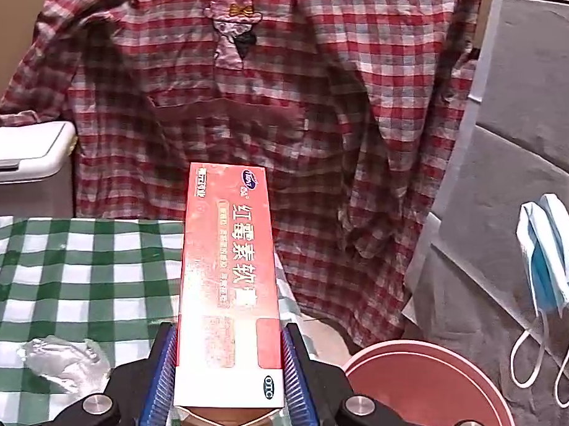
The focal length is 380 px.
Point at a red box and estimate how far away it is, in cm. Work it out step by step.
Position in the image: (231, 268)
Edge pixels: (179, 317), (280, 323)
Span in pixels = √((280 - 179)² + (323 - 317)²) = 101 px
Physical span ≈ 3.3 cm
Distance from the camera = focal length × physical span / span in pixels = 380 × 3.3 / 101 = 12.4 cm
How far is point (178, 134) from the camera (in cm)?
73.4
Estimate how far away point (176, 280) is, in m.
0.42
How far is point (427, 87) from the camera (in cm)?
44.5
